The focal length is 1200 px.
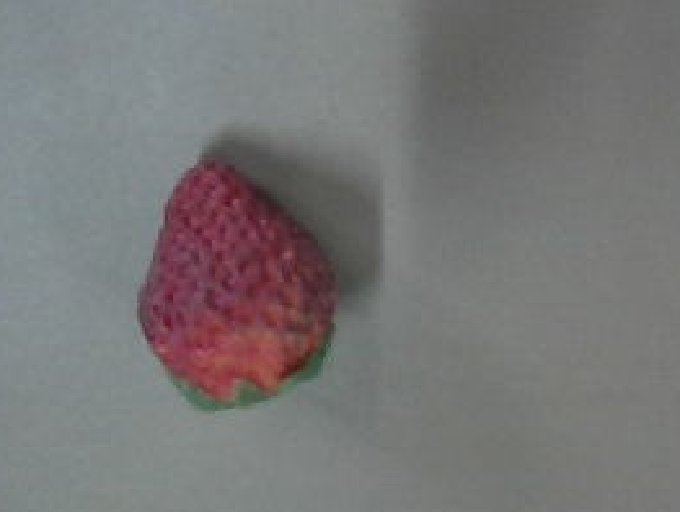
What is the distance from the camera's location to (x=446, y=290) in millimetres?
213

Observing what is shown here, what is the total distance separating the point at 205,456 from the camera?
23.4 centimetres

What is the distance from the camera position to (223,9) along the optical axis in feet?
0.623

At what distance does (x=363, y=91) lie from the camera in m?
0.195

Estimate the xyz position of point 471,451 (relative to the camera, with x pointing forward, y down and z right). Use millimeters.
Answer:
(230, 37, 25)

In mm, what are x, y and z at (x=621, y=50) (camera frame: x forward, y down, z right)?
(189, -33, 45)

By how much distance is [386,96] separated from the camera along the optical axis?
0.642 feet

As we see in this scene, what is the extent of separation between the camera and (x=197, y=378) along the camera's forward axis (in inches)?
7.51

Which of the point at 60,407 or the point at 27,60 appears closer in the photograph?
the point at 27,60

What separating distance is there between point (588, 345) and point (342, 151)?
2.26 inches

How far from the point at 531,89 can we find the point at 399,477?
0.083m

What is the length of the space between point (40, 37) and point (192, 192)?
35mm

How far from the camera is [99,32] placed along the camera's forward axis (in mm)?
193

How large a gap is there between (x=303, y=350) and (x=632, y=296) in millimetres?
60

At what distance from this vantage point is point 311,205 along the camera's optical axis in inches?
8.13

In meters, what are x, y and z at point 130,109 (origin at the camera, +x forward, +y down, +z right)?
(0.200, -0.024, -0.035)

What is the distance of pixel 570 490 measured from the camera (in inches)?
9.15

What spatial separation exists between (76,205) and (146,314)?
0.097 ft

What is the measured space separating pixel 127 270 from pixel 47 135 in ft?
0.093

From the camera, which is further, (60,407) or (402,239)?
(60,407)
